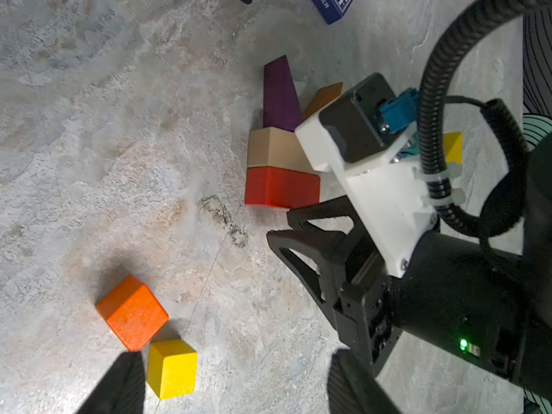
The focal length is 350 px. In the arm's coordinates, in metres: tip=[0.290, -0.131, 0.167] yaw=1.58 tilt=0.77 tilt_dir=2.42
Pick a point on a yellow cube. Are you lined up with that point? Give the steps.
Yellow cube: at (171, 368)
Going straight down, the gripper lands at: (100, 268)
Error right in the image ≈ 0.040 m
Error up in the image ≈ -0.060 m
Image right, in the arm's axes = (cos(yaw), sin(yaw)) = (cos(1.58), sin(1.58)) = (-0.009, 1.000)
Image up, in the arm's axes = (-sin(yaw), cos(yaw)) = (-1.000, -0.009)
Move = error right × image right + error up × image up = 0.040 × (-0.009, 1.000) + (-0.060) × (-1.000, -0.009) = (0.060, 0.041) m
Goal = tip + move = (0.290, -0.131) + (0.060, 0.041) = (0.350, -0.090) m
Distance to move = √(0.060² + 0.041²) = 0.073 m
Lined up (within 0.02 m)? 0.073 ≥ 0.02, so no
